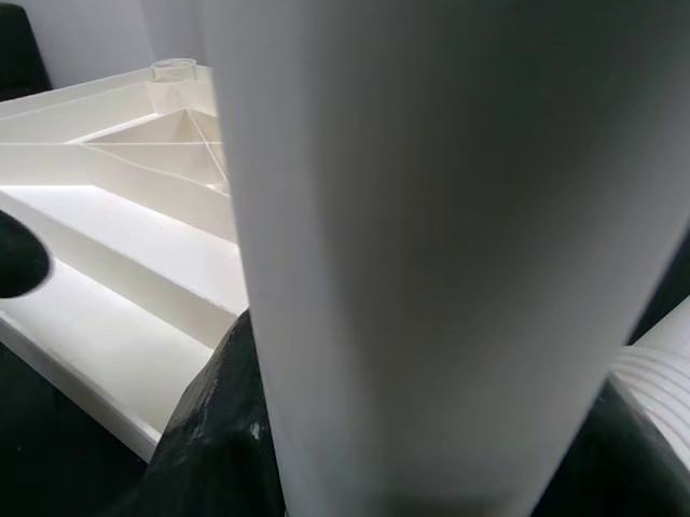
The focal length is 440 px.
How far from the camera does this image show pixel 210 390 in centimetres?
6.1

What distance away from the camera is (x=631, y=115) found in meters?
0.04

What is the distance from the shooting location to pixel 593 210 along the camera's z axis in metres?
0.05

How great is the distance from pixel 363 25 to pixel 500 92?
0.049ft

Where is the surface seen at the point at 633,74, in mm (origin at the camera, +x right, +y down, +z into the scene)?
(28, -17, 42)

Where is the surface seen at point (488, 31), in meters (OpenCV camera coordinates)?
(0.013, -0.021, 0.040)

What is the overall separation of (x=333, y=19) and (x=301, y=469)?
0.187 feet

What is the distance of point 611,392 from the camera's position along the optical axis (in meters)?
0.06

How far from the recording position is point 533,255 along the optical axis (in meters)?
0.05

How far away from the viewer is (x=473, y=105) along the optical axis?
4.3 cm

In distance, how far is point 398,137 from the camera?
0.05 m

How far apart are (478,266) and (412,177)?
0.01 metres

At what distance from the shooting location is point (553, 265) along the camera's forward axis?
5.1 cm

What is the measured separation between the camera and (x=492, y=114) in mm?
44

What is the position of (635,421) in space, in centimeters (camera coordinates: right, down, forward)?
(4.0, 2.3, 6.0)
